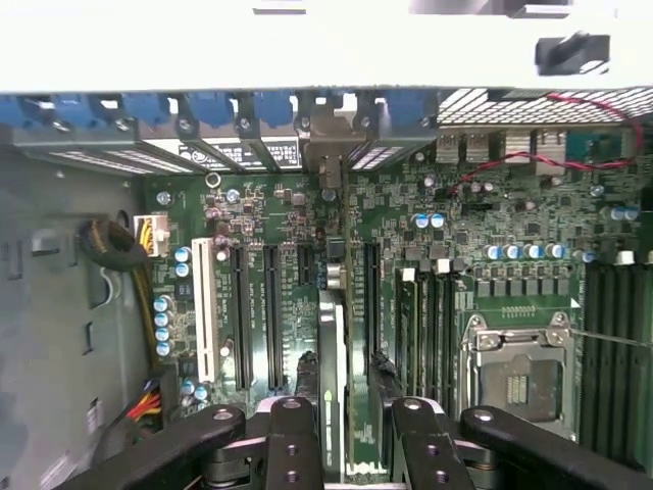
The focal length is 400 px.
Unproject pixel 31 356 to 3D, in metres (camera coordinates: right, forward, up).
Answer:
(-0.112, 0.151, -0.041)

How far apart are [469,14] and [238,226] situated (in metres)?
0.200

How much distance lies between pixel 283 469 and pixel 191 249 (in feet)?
0.623

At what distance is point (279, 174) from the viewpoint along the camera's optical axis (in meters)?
0.245

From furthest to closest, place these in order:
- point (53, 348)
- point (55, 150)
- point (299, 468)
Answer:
point (53, 348) > point (55, 150) > point (299, 468)

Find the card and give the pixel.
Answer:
[343,379]

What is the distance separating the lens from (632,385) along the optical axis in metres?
0.264

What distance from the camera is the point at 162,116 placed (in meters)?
0.128

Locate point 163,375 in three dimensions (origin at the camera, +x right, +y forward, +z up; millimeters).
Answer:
(-96, 236, -74)

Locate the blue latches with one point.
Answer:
(214, 106)

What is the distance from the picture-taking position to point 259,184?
24.5 cm

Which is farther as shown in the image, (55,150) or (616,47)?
(55,150)

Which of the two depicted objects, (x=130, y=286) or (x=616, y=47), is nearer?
(x=616, y=47)

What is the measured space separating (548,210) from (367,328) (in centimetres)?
13.7

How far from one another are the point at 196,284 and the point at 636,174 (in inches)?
11.20

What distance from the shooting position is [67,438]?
17.2 centimetres

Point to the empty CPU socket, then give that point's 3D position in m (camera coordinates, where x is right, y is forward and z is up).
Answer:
(520, 373), at (0.127, 0.260, -0.080)

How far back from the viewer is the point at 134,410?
0.689 ft

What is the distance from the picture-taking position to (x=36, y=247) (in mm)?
156

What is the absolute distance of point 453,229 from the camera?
25.2 cm
